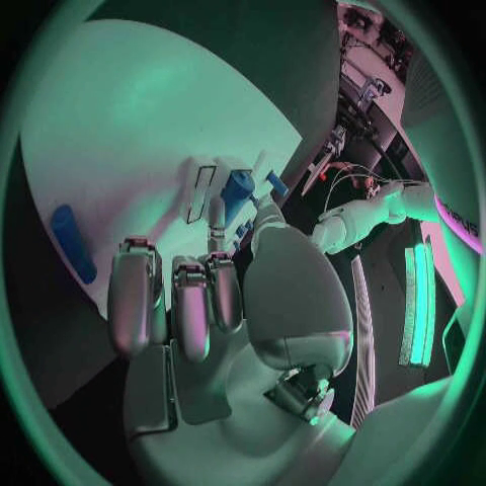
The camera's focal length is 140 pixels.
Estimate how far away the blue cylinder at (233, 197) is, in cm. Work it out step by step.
True span ≈ 2.3 cm
Edge pixels: (222, 192), (243, 203)
Span in the image = sqrt((243 - 222)^2 + (203 - 192)^2) = 24 px
Depth = focal length * true span / span in the image = 140 * 2.3 / 24 = 13.4 cm
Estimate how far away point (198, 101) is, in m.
0.073
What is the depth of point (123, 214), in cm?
7.9
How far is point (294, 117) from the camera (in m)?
0.180
